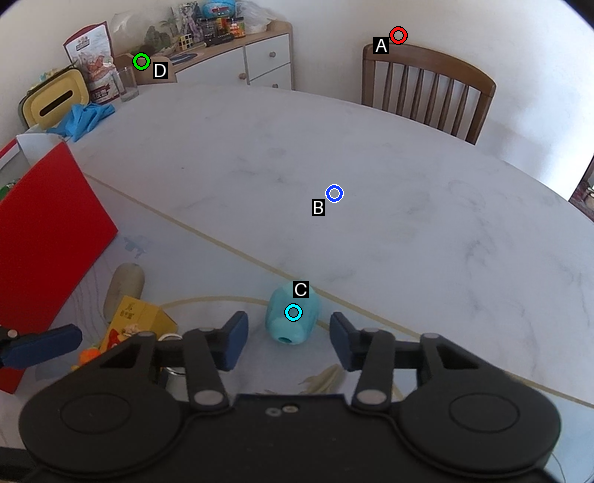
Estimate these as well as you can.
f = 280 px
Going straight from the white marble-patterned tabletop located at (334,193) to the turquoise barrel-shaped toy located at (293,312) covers 12.8 cm.
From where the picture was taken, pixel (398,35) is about 66.9 cm away.
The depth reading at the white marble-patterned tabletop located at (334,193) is 24.1 cm.
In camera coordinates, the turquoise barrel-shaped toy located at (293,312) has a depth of 15.5 cm.
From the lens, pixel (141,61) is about 50.7 cm away.
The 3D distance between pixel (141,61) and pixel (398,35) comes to 80.6 cm.
